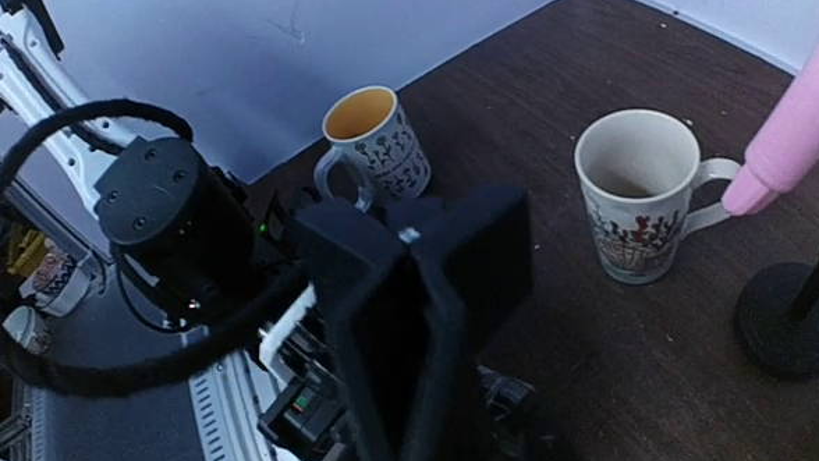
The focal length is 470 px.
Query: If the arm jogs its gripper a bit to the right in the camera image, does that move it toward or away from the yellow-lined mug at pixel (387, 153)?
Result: away from
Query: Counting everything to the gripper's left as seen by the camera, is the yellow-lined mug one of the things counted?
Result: yes
